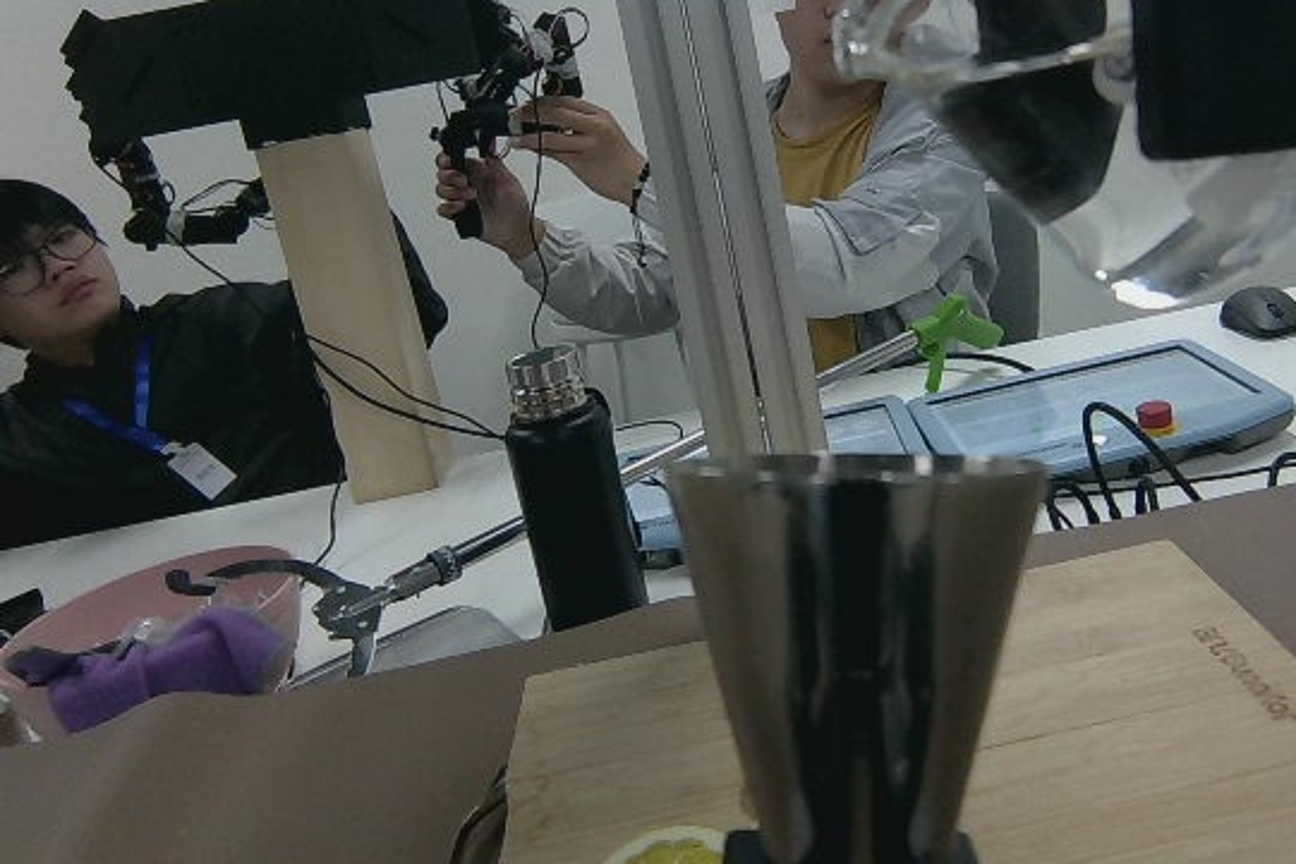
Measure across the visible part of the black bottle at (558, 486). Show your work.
Actual size: about 6.4 cm
Opposite edges: (519, 495), (616, 475)
Size in pixels = sqrt((616 - 519)^2 + (495 - 475)^2) = 99 px
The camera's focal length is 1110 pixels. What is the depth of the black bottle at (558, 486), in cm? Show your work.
Distance = focal length * actual size / size in pixels = 1110 * 6.4 / 99 = 71.8 cm
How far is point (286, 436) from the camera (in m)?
1.45
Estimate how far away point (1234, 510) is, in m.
0.61
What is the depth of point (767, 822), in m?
0.12
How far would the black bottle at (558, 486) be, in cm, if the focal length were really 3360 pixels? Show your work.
Distance = focal length * actual size / size in pixels = 3360 * 6.4 / 99 = 217.2 cm
